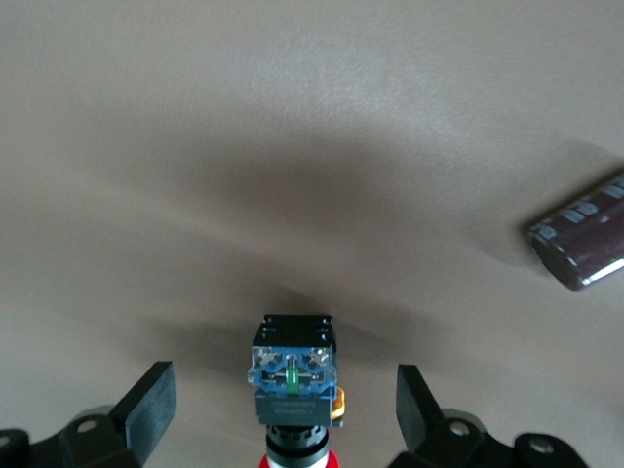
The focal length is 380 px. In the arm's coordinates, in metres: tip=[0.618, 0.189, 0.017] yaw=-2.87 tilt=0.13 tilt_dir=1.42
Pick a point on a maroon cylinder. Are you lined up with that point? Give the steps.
Maroon cylinder: at (577, 243)
Going straight down, the gripper lands at: (289, 372)
Offset right in the picture ≈ 0.109 m
Offset up in the picture ≈ 0.060 m
Picture right, in the arm's axes = (cos(yaw), sin(yaw)) = (cos(-2.87), sin(-2.87)) = (-0.963, -0.268)
Picture up, in the arm's axes = (-sin(yaw), cos(yaw)) = (0.268, -0.963)
Move = offset right * picture right + offset up * picture up = 0.109 * (-0.963, -0.268) + 0.060 * (0.268, -0.963) = (-0.089, -0.087) m
Goal = tip + move = (0.618, 0.189) + (-0.089, -0.087) = (0.529, 0.102) m
Distance to move = sqrt((-0.089)^2 + (-0.087)^2) = 0.124 m
Lined up (within 0.02 m)? 0.124 >= 0.02, so no
